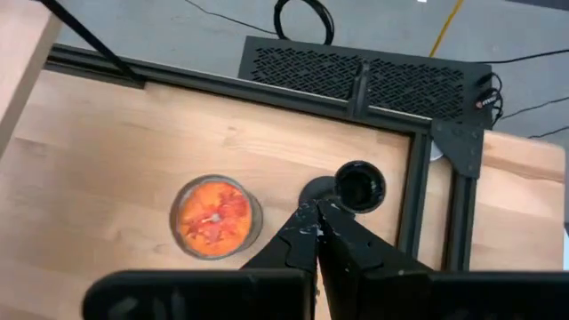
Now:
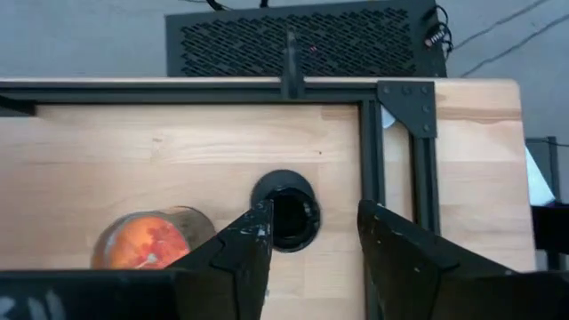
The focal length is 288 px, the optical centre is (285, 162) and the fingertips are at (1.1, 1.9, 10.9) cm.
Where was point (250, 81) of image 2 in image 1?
[321, 97]
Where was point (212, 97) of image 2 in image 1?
[287, 103]
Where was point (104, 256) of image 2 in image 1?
[179, 207]
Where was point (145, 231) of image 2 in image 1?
[215, 194]
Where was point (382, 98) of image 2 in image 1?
[434, 134]
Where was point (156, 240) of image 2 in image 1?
[223, 203]
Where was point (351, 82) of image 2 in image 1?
[409, 115]
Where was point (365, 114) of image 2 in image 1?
[416, 144]
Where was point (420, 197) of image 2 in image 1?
[454, 230]
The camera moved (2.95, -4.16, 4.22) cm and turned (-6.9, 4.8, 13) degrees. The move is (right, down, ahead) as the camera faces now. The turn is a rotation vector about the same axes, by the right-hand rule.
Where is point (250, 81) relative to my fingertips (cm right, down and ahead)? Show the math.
Match in image 1: (321, 97)
Lens distortion: small
Without the rotation = (321, 97) rotated by (6.9, -4.8, -13) degrees = (278, 56)
Disparity in x = 278 - 250 = 28 px
Pixels from centre = 278 - 285 = -7 px
Depth = (focal length · move right - pixels from centre · move ahead) / disparity = (288 · 2.95 - (-7) · 4.22) / 28 = (849.6 - (-29.54)) / 28 = 879.14 / 28 = 31.4 cm
Right of the camera = (x - centre x) · depth / focal length = (250 - 285) · 31.4 / 288 = -3.8 cm
Down from the camera = (y - centre y) · depth / focal length = (81 - 162) · 31.4 / 288 = -8.8 cm
From the fingertips = (right, down, depth) - fingertips = (-3.8, -8.8, 31.4) - (1.1, 1.9, 10.9) = (-4.9, -10.7, 20.5) cm
Between the fingers? no
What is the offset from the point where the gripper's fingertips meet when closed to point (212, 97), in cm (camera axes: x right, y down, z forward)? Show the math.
Match in image 1: (287, 103)
Lens distortion: small
Without the rotation = (287, 103) rotated by (6.9, -4.8, -13) degrees = (245, 70)
Disparity in x = 245 - 212 = 33 px
Pixels from centre = 245 - 285 = -40 px
Depth = (focal length · move right - pixels from centre · move ahead) / disparity = (288 · 2.95 - (-40) · 4.22) / 33 = (849.6 - (-168.8)) / 33 = 1018.4 / 33 = 30.9 cm
Right of the camera ≈ -8.0 cm
Down from the camera ≈ -7.0 cm
From the fingertips = (right, down, depth) - fingertips = (-8.0, -7.0, 30.9) - (1.1, 1.9, 10.9) = (-9.1, -8.9, 20.0) cm
Between the fingers? no
